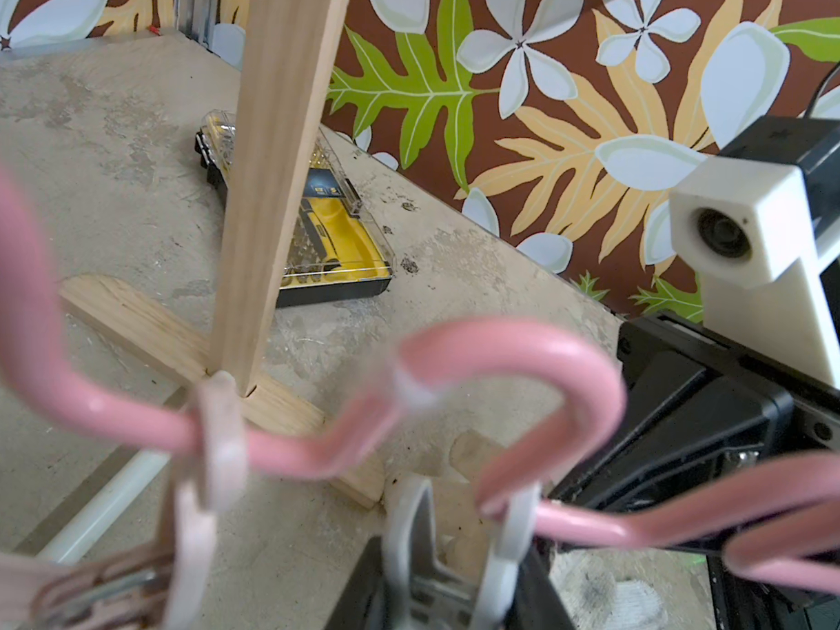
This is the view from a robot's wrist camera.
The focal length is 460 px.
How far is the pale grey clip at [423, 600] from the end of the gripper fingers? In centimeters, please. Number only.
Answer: 1.4
